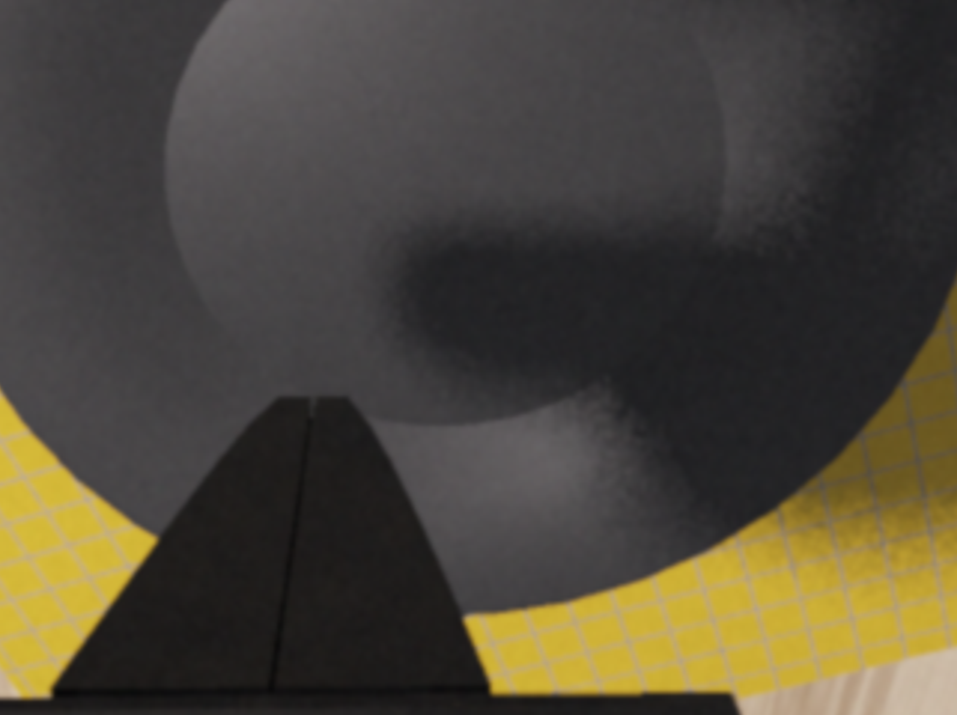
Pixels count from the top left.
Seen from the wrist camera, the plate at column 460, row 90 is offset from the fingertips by 2.9 cm to the right.
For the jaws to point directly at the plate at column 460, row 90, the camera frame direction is up.
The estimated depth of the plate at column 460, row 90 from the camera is 21.0 cm.
